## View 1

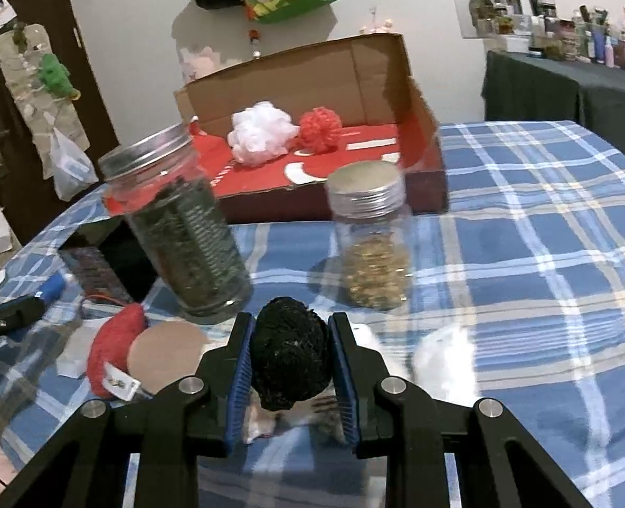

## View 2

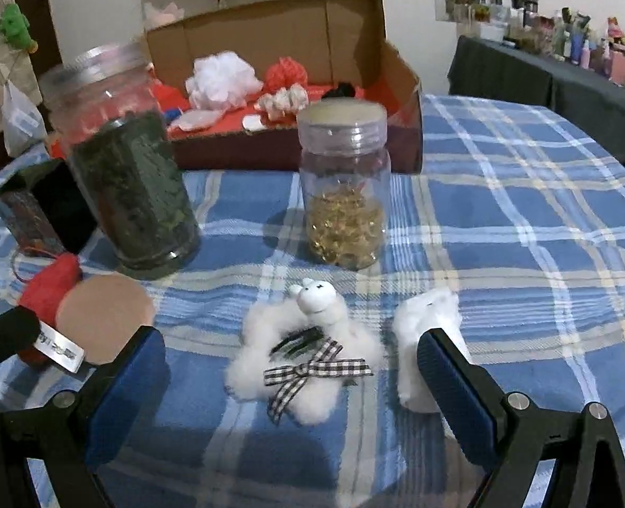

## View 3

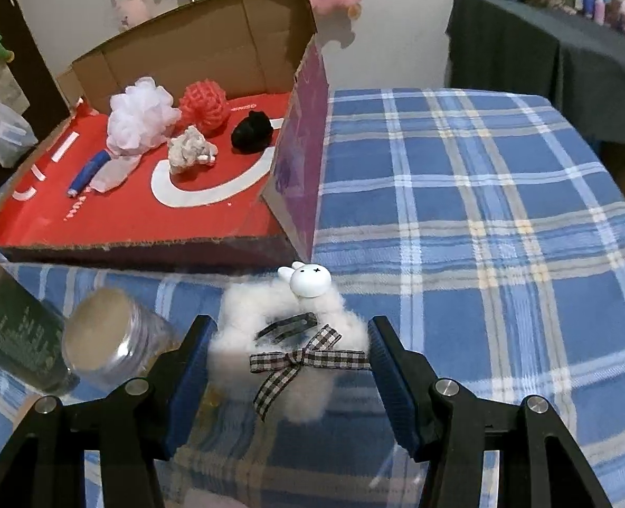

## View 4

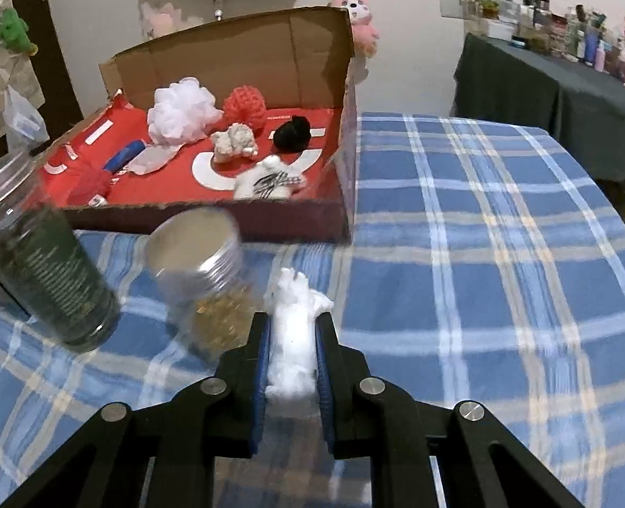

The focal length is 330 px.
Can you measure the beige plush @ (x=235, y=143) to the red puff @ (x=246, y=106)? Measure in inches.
about 3.0 in
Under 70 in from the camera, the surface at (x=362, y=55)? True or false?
true
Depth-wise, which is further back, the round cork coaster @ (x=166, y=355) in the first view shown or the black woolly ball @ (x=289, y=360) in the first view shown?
the round cork coaster
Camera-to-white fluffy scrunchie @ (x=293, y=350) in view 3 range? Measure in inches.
about 4.2 in
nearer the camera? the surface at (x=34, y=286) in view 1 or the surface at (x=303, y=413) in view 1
the surface at (x=303, y=413) in view 1
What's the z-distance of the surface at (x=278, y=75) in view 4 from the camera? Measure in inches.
about 14.9 in
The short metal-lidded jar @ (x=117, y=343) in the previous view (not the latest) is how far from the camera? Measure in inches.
about 3.8 in
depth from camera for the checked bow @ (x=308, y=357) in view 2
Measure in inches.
about 4.9 in
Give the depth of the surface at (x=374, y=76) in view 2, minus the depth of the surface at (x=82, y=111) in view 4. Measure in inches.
-36.1 in
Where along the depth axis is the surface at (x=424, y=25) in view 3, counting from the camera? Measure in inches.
about 35.7 in
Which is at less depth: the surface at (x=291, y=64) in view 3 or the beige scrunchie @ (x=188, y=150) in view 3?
the beige scrunchie @ (x=188, y=150) in view 3
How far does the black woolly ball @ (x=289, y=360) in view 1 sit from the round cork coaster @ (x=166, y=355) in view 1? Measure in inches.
about 4.6 in
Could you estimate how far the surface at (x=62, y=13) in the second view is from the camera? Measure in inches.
about 35.6 in
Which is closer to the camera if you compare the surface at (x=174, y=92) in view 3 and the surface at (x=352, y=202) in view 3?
the surface at (x=352, y=202) in view 3
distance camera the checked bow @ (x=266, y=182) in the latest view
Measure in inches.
about 10.3 in
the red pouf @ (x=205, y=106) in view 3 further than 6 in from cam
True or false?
true
